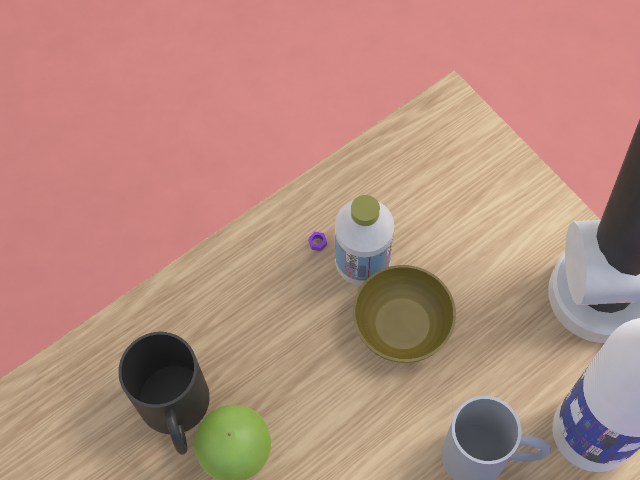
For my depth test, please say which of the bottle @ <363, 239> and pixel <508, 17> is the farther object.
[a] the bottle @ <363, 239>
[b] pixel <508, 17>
b
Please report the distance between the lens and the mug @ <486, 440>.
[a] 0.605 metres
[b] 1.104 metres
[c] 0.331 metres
b
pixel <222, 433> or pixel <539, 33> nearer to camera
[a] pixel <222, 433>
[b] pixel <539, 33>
a
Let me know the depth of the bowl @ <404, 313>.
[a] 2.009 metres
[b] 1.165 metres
b
